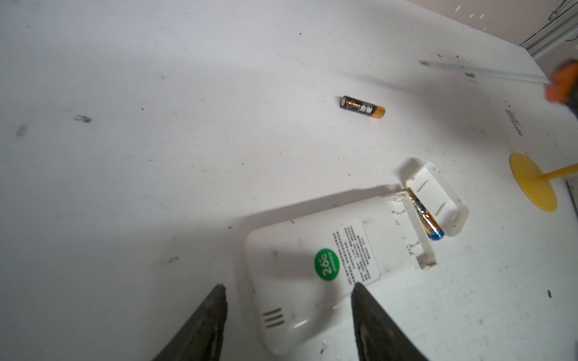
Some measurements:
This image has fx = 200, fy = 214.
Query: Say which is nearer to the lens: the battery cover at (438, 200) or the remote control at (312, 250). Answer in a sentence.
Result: The remote control is in front.
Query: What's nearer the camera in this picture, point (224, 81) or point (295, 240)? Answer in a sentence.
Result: Point (295, 240) is nearer the lens.
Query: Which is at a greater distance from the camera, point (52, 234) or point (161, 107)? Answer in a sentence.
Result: I think point (161, 107).
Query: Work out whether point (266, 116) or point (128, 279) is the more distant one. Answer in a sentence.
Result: I think point (266, 116).
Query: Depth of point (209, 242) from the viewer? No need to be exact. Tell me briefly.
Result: 11cm from the camera.
